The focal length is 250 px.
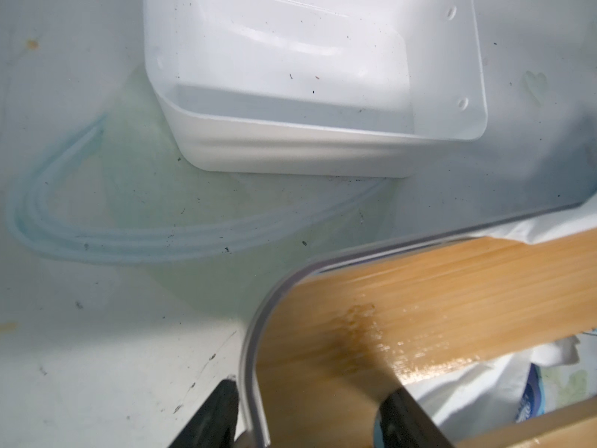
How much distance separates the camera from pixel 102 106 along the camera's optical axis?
15.6 cm

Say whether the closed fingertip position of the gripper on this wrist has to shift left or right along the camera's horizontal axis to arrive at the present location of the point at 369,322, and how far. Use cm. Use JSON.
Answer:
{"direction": "right", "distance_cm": 1.9}

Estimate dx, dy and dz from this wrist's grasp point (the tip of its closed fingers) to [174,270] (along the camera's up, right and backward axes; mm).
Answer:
(30, -77, -59)

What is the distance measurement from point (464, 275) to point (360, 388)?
0.170 ft

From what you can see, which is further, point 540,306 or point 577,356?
point 577,356

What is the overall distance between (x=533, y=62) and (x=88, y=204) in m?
0.414

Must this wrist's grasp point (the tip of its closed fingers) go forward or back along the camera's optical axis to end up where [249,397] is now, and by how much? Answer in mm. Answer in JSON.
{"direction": "back", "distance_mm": 17}

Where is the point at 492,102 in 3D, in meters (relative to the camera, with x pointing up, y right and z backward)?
(0.109, 0.188, -0.241)

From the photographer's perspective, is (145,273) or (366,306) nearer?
(366,306)

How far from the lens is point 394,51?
21.3cm

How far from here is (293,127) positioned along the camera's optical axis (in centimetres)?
11.6

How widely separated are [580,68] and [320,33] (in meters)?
0.324

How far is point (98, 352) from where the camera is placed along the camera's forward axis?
13.7 centimetres

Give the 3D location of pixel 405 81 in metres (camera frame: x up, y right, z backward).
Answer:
(0.111, 0.090, -0.212)

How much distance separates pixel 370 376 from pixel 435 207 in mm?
165

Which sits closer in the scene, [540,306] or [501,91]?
[540,306]

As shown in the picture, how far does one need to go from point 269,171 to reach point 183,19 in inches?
4.15

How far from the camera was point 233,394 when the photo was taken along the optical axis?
8.3 centimetres

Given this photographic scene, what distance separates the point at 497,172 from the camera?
23.0 centimetres

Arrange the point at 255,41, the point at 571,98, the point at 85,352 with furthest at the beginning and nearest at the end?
1. the point at 571,98
2. the point at 255,41
3. the point at 85,352

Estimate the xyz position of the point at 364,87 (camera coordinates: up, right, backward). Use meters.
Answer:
(0.099, 0.053, -0.201)

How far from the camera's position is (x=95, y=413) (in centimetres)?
13.2

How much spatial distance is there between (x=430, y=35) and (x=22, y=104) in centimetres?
26.0

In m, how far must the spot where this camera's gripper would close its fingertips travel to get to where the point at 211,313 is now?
0.083

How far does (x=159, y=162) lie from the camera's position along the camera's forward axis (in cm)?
15.8

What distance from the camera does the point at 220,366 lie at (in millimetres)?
149

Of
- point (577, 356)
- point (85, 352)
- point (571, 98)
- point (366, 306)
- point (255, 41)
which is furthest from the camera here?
point (571, 98)
